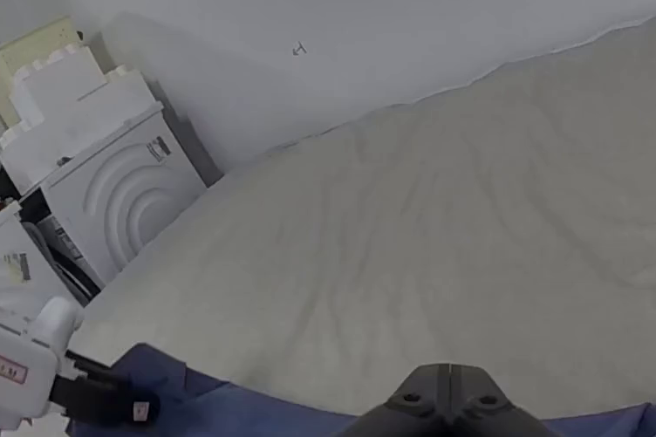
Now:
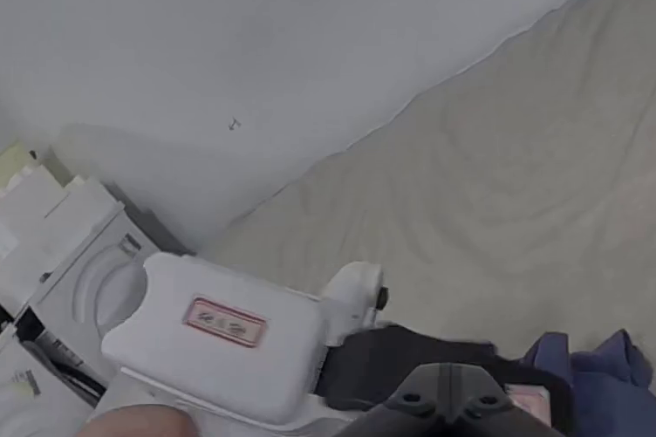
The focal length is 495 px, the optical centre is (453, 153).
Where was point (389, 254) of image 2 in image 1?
[470, 226]
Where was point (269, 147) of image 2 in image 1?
[330, 82]
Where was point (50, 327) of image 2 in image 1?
[56, 213]
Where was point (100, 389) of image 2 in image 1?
[93, 289]
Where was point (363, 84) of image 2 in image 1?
[447, 40]
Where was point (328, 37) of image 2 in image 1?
out of view
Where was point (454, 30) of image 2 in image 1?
[557, 8]
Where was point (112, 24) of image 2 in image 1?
out of view
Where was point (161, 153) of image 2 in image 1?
[214, 63]
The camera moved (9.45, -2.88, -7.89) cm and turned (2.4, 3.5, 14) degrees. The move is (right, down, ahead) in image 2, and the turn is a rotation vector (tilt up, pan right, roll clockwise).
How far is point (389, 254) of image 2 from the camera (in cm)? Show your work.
Match in image 1: (470, 226)
Lens distortion: small
Without the rotation = (470, 226) rotated by (-2.4, -3.5, -14) degrees = (460, 244)
Disparity in x = 460 - 389 = 71 px
Pixels from centre = 460 - 453 = 7 px
Depth = (focal length · move right - pixels from centre · move ahead) / disparity = (495 · 9.45 - 7 · (-7.89)) / 71 = (4677.75 - (-55.23)) / 71 = 4732.98 / 71 = 66.7 cm
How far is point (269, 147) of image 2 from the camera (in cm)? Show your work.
Match in image 1: (330, 82)
Lens distortion: too large to triangulate
Depth by eye ≈ 150.6 cm
